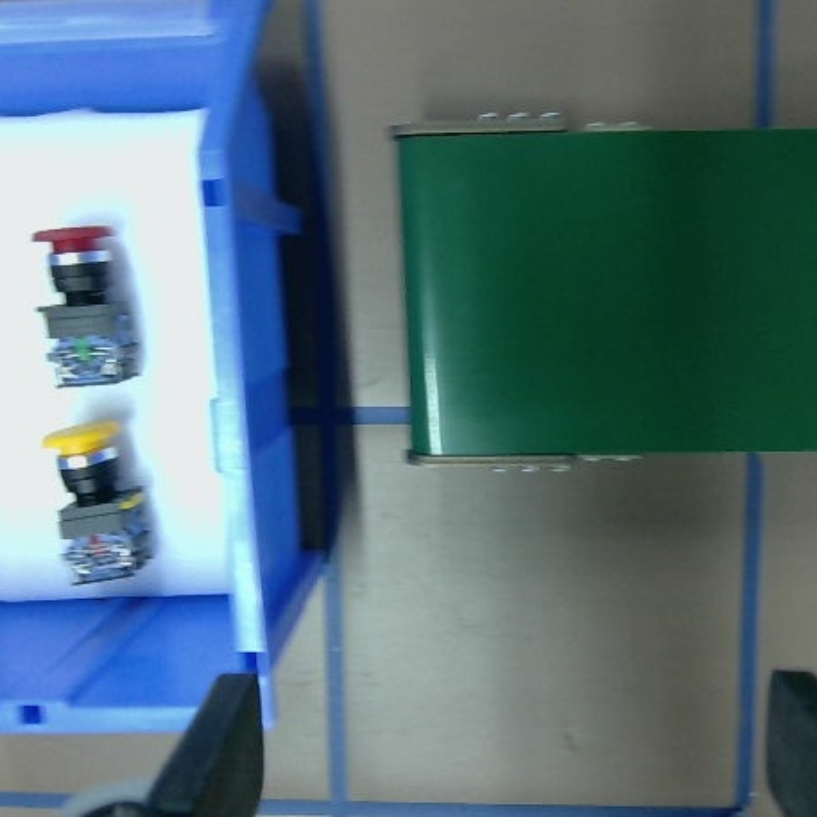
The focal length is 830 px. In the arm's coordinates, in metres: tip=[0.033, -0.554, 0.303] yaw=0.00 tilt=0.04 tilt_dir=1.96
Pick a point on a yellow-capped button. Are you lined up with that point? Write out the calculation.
Yellow-capped button: at (85, 439)
Where the gripper would land: (496, 472)
Gap right in the picture ~ -0.204 m
Gap up in the picture ~ 0.018 m
Picture right, in the arm's axes = (cos(yaw), sin(yaw)) = (cos(0.00), sin(0.00)) = (1.000, 0.000)
Picture up, in the arm's axes = (-sin(yaw), cos(yaw)) = (0.000, 1.000)
Move = gap right * picture right + gap up * picture up = -0.204 * (1.000, 0.000) + 0.018 * (0.000, 1.000) = (-0.204, 0.018) m
Target = tip + move = (0.033, -0.554) + (-0.204, 0.018) = (-0.171, -0.536) m
Distance to move = sqrt((-0.204)**2 + 0.018**2) = 0.205 m
Lined up (within 0.02 m)? 0.205 >= 0.02, so no
